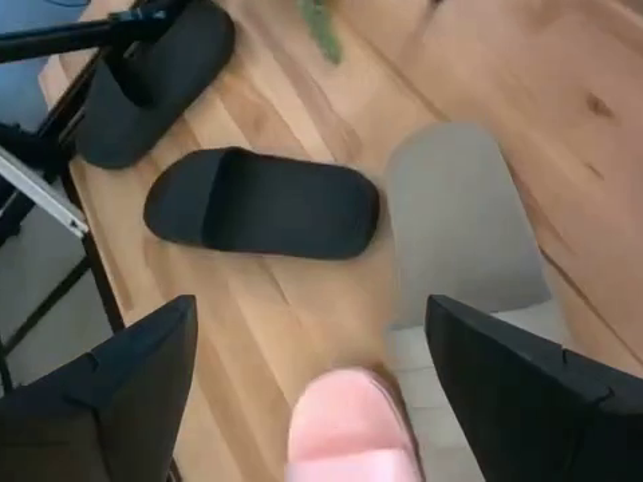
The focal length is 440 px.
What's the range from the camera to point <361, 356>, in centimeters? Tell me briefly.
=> Maybe 34.1 cm.
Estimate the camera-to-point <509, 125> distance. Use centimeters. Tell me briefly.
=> Point <509, 125> sits about 31.9 cm away.
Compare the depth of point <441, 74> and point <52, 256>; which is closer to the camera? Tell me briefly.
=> It's point <441, 74>.
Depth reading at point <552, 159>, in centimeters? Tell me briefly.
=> Roughly 30.4 cm from the viewpoint.
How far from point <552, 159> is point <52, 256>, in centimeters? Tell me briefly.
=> Just about 215.8 cm.
